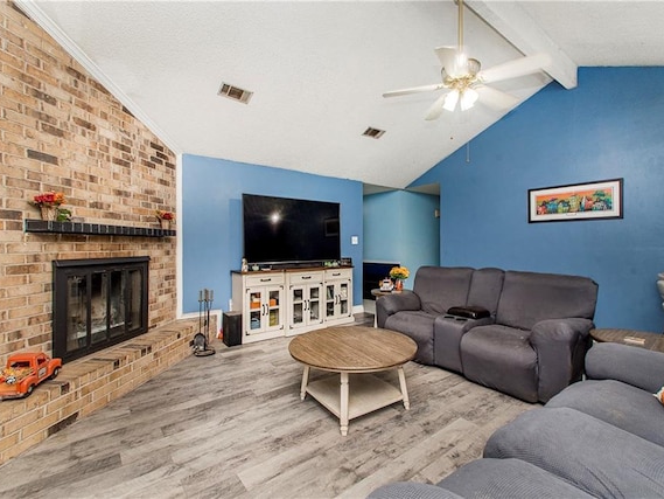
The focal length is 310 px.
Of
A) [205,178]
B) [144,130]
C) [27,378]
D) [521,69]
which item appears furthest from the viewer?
[205,178]

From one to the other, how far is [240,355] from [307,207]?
2.21m

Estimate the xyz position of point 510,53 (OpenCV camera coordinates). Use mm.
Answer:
(1834, -2009, 3105)

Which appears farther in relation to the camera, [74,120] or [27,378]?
[74,120]

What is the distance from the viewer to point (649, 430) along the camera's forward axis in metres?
1.22

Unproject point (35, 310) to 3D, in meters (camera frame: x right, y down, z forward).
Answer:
(-2.00, 0.41, 2.11)

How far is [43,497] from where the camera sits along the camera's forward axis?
4.72 feet

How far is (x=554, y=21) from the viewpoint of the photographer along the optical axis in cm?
256

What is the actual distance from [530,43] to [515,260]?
262 cm

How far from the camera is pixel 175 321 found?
3.57 meters

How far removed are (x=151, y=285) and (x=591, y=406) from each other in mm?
3632

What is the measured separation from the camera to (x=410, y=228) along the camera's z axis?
6.09m

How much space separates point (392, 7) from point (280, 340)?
11.6 feet

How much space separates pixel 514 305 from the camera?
2.87m

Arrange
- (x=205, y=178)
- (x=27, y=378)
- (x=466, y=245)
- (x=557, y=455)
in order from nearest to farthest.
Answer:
(x=557, y=455) → (x=27, y=378) → (x=205, y=178) → (x=466, y=245)

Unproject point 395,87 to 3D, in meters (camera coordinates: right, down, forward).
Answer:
(0.69, -1.77, 3.33)

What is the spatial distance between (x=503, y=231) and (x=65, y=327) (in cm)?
490

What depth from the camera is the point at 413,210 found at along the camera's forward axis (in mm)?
6131

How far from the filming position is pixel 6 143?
194 centimetres

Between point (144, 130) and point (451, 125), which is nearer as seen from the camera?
point (144, 130)

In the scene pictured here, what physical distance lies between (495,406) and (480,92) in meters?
2.42

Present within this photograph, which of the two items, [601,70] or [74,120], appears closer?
[74,120]

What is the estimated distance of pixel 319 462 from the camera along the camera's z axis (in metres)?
1.65
